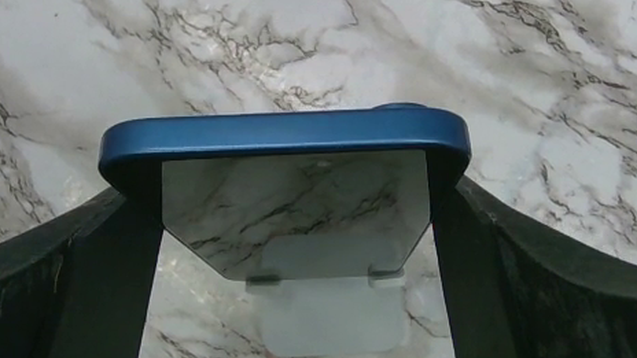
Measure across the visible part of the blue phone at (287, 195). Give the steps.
Actual span ≈ 7.0 cm
Endpoints: (148, 204), (454, 186)
Span in pixels = √((454 - 148)² + (204 - 186)²) = 307 px
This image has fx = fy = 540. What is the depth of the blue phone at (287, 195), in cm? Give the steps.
Distance = focal length · actual span / span in pixels = 540 · 7.0 / 307 = 12.3 cm
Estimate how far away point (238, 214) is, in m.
0.139
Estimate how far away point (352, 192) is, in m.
0.125
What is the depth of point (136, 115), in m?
0.278
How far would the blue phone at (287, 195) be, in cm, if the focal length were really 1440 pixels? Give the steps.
Distance = focal length · actual span / span in pixels = 1440 · 7.0 / 307 = 32.8 cm
